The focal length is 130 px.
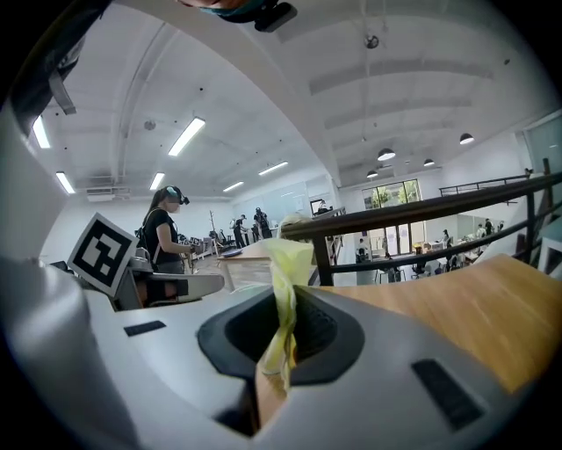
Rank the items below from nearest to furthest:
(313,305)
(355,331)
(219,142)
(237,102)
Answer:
(355,331), (313,305), (237,102), (219,142)

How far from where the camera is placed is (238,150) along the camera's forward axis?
411.7 centimetres

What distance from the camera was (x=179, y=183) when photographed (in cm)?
456.5

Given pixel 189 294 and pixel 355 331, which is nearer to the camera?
pixel 355 331

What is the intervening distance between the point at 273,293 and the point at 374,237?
7518 mm

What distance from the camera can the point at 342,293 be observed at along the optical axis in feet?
1.33

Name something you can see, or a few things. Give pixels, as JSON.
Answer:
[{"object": "person", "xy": [162, 238]}, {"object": "dark railing", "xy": [421, 215]}]

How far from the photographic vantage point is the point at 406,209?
16.32 inches

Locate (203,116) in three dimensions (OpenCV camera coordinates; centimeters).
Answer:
(-188.3, -239.4, 227.0)

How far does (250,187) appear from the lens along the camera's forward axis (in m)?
6.05

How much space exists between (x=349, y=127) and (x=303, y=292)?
4.85 meters

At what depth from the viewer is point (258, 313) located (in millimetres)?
75

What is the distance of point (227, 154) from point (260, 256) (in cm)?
436.1

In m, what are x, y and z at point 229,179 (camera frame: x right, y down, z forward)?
(-2.659, -1.961, 5.874)

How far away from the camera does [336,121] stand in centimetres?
317.0

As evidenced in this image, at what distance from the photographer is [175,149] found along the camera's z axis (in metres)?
1.98

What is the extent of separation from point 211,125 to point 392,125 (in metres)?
5.38

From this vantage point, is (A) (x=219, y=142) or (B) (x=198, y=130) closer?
(B) (x=198, y=130)
